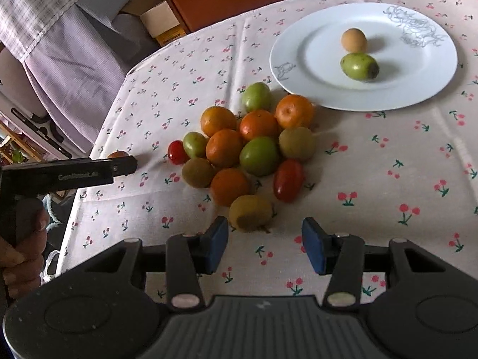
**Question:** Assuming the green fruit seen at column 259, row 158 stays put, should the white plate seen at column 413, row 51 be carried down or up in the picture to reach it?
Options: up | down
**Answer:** down

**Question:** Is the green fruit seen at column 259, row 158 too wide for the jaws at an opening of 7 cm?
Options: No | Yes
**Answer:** No

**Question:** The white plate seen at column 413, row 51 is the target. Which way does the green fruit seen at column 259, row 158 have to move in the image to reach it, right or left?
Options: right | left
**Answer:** right

